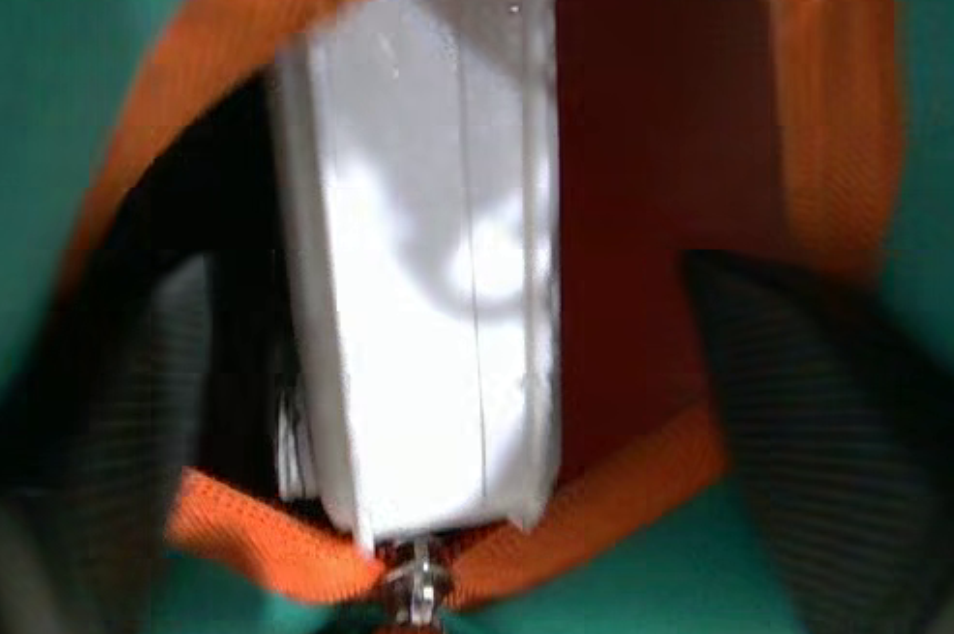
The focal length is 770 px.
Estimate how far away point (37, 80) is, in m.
0.061
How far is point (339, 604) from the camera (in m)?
0.105
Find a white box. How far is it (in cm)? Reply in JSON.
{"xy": [426, 236], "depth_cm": 8.3}
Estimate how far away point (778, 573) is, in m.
0.081
